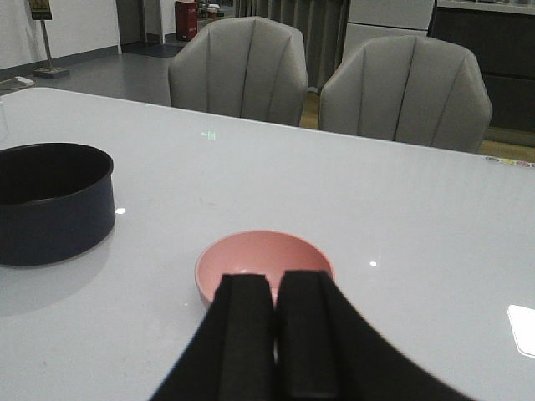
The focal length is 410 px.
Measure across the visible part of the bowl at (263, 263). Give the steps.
True span ~ 13.6 cm
Edges: (194, 269), (330, 264)
Span in pixels = sqrt((330 - 194)**2 + (269 - 264)**2) = 136 px
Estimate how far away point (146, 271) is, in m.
0.476
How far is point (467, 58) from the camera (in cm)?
118.8
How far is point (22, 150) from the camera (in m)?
0.547
